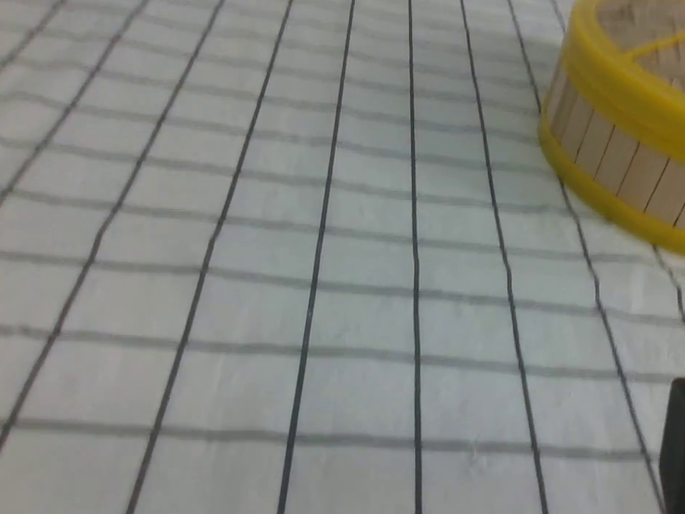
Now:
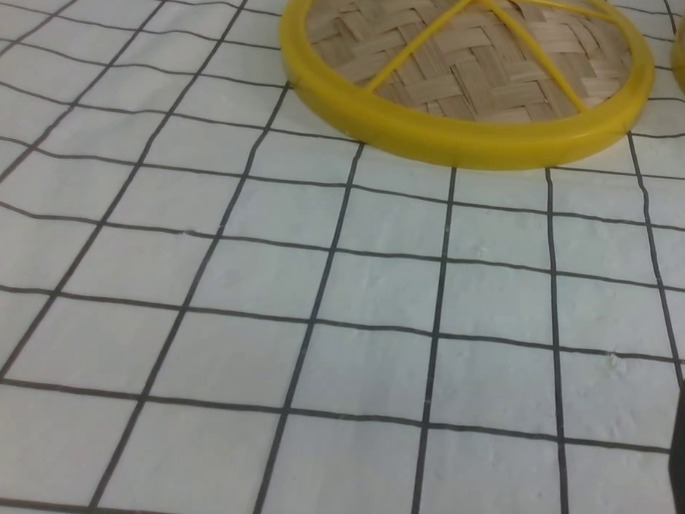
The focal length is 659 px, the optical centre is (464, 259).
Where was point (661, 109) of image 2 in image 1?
[524, 182]
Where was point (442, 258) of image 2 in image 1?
[303, 347]
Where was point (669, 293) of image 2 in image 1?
[529, 377]
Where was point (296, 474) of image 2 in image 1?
out of view
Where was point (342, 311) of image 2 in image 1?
[190, 416]
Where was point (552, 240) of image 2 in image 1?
[417, 323]
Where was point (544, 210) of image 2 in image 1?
[411, 289]
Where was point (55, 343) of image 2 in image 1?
out of view
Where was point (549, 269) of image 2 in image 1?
[413, 354]
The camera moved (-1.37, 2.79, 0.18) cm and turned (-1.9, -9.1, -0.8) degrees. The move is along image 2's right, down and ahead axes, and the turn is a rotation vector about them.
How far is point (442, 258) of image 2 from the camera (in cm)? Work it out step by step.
Match in image 1: (303, 347)
Lens distortion: small
With the camera's turn undone = (303, 347) rotated by (1.9, 9.1, 0.8) degrees = (410, 321)
Parallax in y = 321 - 258 = 63 px
Pixels from centre = 321 - 259 = 62 px
Depth = (focal length × move down - pixels from centre × move ahead) / parallax = (659 × 2.79 - 62 × 0.18) / 63 = (1838.61 - 11.16) / 63 = 1827.45 / 63 = 29.0 cm
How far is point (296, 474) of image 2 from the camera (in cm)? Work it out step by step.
Match in image 1: out of view, so can't triangulate
Depth ≈ 21.1 cm
